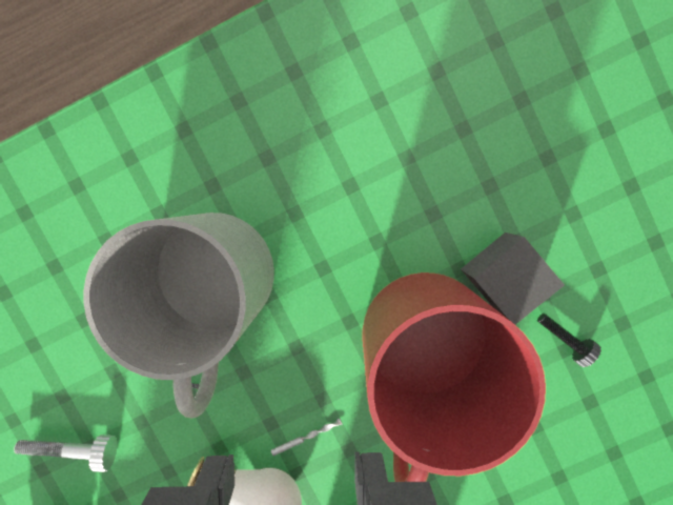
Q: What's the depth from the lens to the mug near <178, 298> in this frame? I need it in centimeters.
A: 35.8
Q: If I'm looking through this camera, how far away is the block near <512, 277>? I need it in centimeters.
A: 31.5
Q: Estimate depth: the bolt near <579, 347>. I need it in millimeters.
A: 346
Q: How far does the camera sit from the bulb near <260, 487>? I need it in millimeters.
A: 339
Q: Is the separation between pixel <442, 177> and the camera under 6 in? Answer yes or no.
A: No
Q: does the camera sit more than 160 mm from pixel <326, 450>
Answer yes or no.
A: Yes
